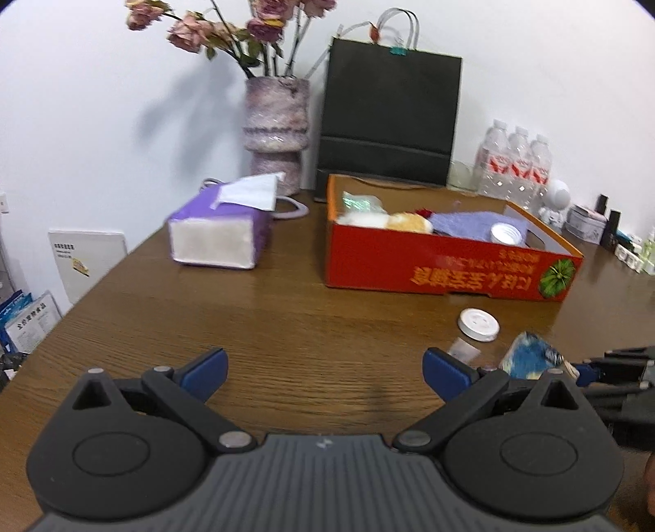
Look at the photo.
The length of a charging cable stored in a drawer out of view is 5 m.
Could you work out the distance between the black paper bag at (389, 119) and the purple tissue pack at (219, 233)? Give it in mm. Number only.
384
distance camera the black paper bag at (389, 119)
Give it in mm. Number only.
502
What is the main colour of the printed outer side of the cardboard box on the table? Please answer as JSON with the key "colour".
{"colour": "red"}
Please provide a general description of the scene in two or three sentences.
A brown wooden table stands against a white wall and holds a vase of flowers, a pack of tissues, a paper bag, a shallow cardboard box containing assorted items, and several plastic bottles. A round white lid and a few small items lie on the table in front of the box. The dark jaws of a gripper extend into the foreground.
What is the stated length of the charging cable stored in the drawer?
5 m
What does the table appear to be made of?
Wood or wood-effect laminate
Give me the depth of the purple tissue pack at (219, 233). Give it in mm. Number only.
313
